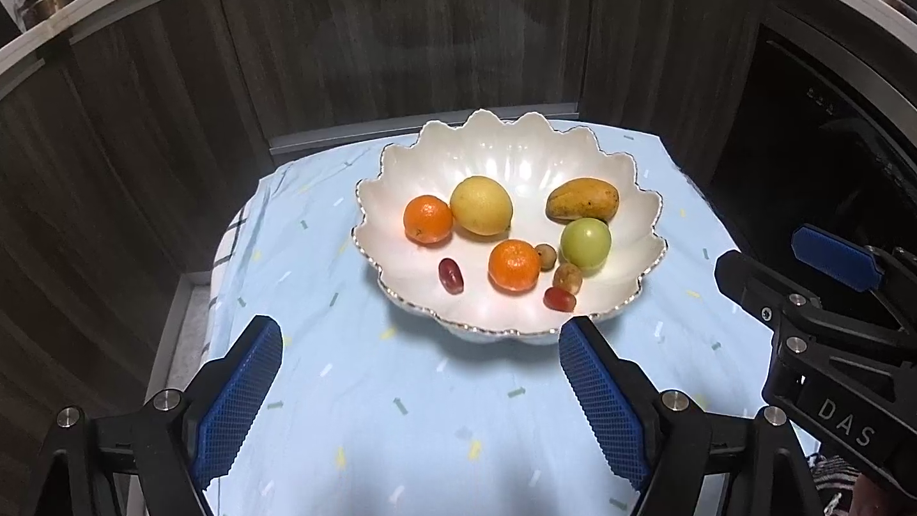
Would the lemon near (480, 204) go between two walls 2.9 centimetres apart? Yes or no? No
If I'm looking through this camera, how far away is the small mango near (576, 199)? 36.8 centimetres
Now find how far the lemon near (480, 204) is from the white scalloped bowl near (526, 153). 11.8 centimetres
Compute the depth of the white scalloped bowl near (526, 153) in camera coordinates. 43.7 centimetres
